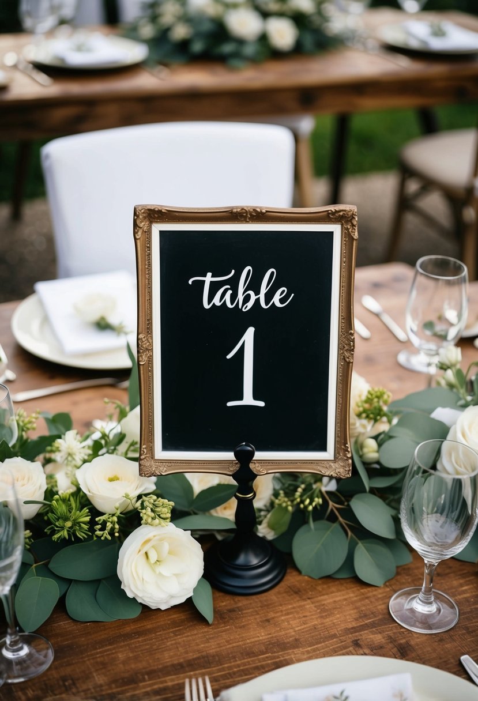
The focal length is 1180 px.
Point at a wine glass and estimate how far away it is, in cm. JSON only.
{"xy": [435, 311], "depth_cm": 169.2}
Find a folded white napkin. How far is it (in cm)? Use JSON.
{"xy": [71, 320], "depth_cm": 181.0}
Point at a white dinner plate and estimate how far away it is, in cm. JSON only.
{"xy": [49, 346], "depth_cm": 177.2}
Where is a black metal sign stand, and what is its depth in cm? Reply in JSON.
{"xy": [244, 545], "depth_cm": 138.8}
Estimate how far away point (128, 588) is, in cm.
130.3
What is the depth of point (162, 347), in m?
1.338
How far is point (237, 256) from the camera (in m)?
1.324
